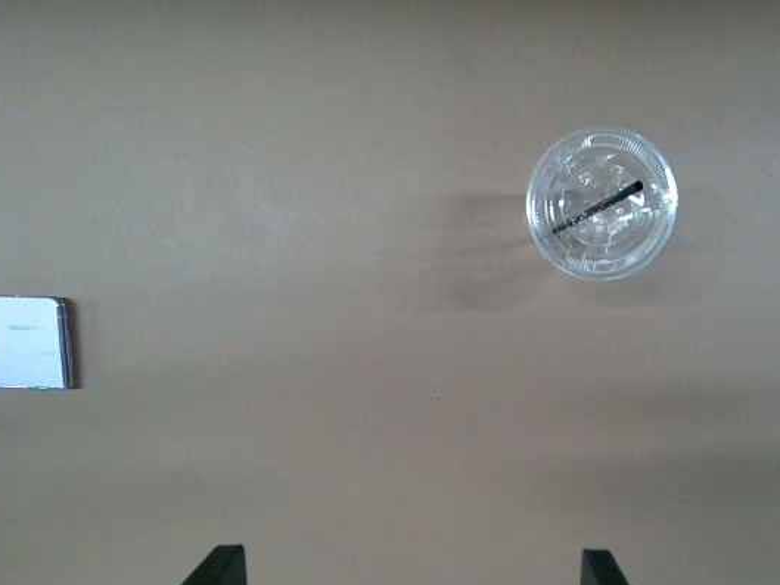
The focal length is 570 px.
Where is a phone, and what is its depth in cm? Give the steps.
Pixel: (25, 342)
Edge pixels: (28, 296), (28, 388)
Span in the image = 388 - 296 = 92 px
Physical span ~ 8.7 cm
Distance = focal length * physical span / span in the image = 570 * 8.7 / 92 = 53.9 cm
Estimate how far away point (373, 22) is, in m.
0.491
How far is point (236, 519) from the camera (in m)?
0.563
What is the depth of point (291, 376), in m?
0.539
